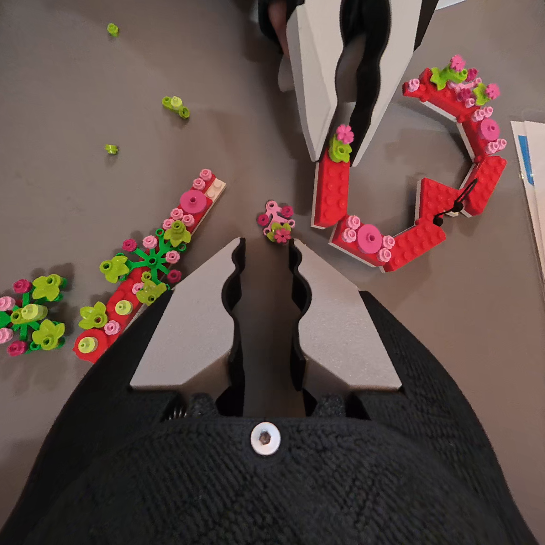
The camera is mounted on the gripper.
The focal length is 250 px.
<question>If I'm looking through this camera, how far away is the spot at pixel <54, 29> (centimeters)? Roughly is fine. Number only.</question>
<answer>18</answer>
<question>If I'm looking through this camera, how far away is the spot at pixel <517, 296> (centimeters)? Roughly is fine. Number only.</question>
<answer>17</answer>
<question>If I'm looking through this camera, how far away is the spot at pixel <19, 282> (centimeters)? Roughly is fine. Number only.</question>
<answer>13</answer>
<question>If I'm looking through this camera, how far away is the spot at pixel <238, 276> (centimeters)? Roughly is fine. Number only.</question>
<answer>10</answer>
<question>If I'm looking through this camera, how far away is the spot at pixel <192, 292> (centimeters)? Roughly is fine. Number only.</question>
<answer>9</answer>
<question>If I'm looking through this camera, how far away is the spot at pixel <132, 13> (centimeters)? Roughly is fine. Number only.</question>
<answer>19</answer>
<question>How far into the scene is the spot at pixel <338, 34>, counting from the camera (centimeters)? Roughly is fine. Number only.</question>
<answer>11</answer>
